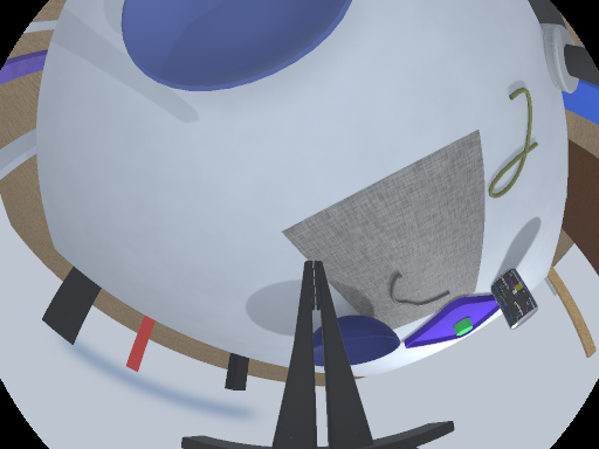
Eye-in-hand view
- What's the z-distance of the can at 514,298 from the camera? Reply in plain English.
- The can at 514,298 appears at a camera distance of 22.3 cm.
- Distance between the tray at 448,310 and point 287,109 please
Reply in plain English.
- distance from the tray at 448,310 to point 287,109 is roughly 42.6 cm
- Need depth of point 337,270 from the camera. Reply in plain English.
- Point 337,270 is at a depth of 23.9 cm.
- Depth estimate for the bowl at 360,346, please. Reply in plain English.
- In this image, the depth of the bowl at 360,346 is roughly 34.5 cm.
